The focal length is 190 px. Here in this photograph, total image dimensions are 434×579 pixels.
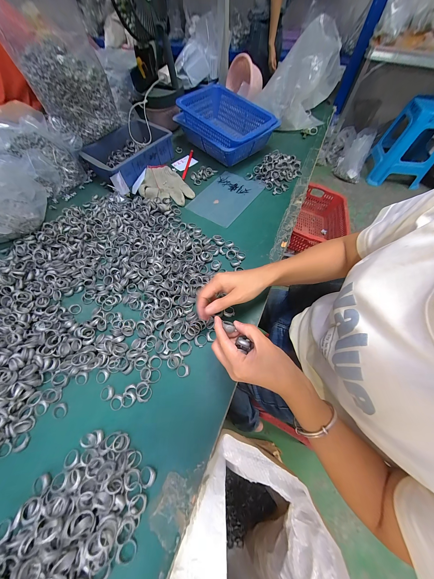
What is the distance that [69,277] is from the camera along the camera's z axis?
0.421 metres

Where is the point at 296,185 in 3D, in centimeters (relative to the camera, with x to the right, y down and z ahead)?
(23.3, -30.5, 55.2)

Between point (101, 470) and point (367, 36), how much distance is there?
2.599 metres

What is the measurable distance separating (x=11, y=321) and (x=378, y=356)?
0.588m

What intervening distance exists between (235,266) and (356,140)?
1994mm

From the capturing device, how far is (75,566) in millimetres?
221

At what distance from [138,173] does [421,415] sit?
2.481 feet

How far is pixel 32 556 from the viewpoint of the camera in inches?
8.61

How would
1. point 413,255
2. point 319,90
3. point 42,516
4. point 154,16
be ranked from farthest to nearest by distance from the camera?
point 319,90, point 154,16, point 42,516, point 413,255

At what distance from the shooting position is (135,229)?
0.486 m

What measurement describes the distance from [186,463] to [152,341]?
7.62 inches

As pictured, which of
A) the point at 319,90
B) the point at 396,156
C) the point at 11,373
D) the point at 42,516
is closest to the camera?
the point at 42,516

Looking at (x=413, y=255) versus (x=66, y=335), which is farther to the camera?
(x=66, y=335)

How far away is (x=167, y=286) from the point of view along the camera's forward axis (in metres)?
0.391

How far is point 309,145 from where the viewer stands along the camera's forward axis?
25.35 inches

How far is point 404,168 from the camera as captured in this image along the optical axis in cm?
157.4

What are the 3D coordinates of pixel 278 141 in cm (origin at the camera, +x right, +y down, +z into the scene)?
(20.8, -49.8, 63.8)

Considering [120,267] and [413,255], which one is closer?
[413,255]

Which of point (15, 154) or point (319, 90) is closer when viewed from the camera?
point (15, 154)

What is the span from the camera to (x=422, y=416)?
0.157 metres

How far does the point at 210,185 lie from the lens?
57.2 centimetres

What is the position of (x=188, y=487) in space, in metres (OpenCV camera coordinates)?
(-0.040, 0.276, 0.263)

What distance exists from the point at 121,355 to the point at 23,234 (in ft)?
1.479
